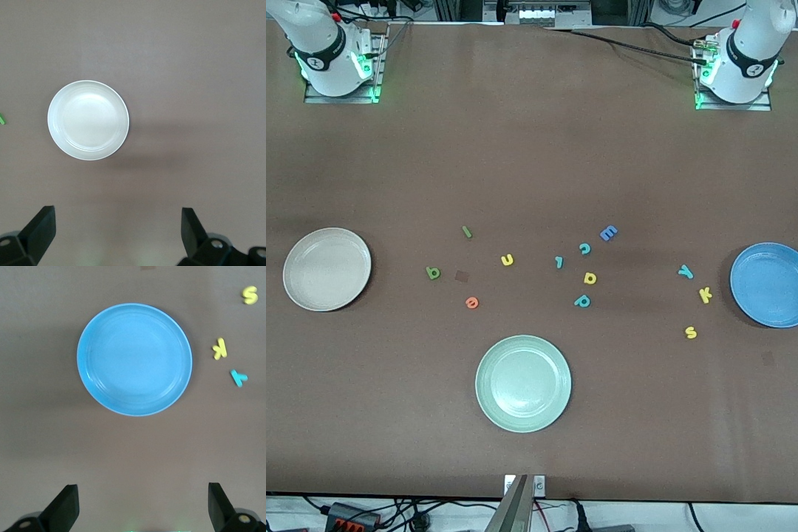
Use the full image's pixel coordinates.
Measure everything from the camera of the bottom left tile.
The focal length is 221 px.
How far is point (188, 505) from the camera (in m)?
0.558
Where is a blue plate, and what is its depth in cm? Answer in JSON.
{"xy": [134, 359], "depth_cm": 39.4}
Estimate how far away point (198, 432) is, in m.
0.465
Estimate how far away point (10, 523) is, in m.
0.583
